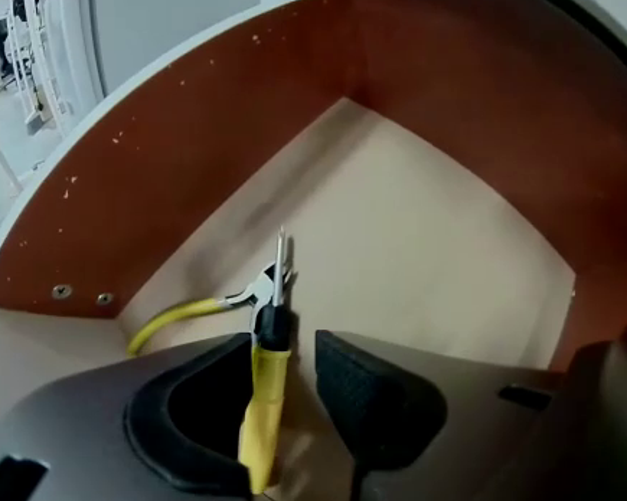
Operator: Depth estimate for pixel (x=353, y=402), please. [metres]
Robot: The camera is 0.076 metres from pixel (x=353, y=402).
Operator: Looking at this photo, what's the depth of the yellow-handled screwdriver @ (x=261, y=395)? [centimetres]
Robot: About 11.5 centimetres from the camera.
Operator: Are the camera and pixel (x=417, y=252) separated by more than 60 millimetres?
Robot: Yes.
